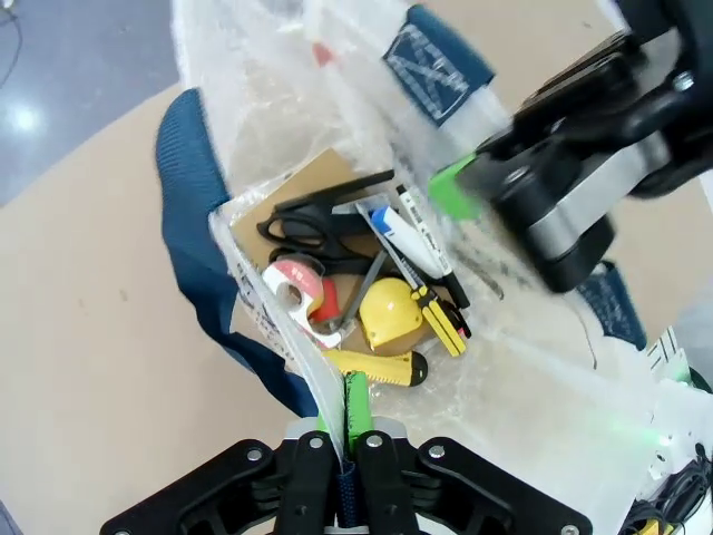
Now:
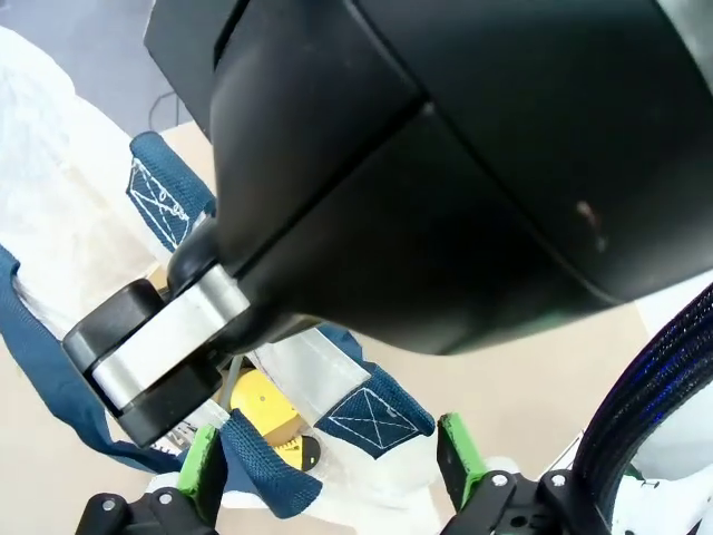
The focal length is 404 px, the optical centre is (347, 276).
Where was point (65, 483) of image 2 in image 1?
[170, 426]
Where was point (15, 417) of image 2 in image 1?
[114, 369]
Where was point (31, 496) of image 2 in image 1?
[134, 446]
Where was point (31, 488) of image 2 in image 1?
[134, 438]
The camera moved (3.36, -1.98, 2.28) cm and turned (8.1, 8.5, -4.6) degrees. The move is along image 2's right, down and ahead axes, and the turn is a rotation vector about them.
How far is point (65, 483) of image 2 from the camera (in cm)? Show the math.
In image 1: (170, 426)
Lens distortion: too large to triangulate
Depth by eye ~ 30.6 cm
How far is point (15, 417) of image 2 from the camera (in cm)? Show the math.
In image 1: (114, 369)
Lens distortion: too large to triangulate
Depth by eye ~ 30.2 cm
